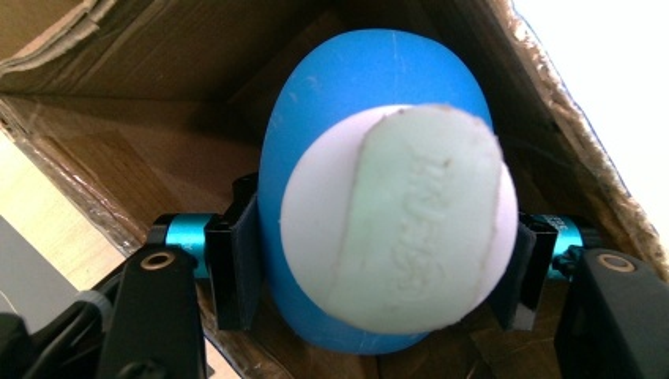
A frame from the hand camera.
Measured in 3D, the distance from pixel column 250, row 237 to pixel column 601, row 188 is 8.6 centimeters.
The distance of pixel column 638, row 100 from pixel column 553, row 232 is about 22.0 centimeters.
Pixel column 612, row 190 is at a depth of 8.0 centimeters.
